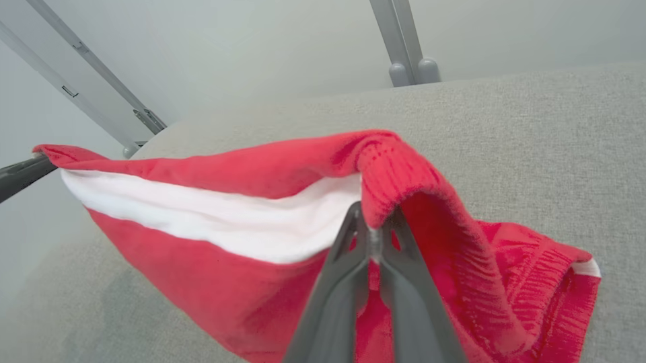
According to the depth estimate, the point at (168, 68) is 109 cm from the camera.
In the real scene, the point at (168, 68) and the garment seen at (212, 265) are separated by 109 cm, point to point.
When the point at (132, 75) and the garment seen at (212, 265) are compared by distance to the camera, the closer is the garment seen at (212, 265).
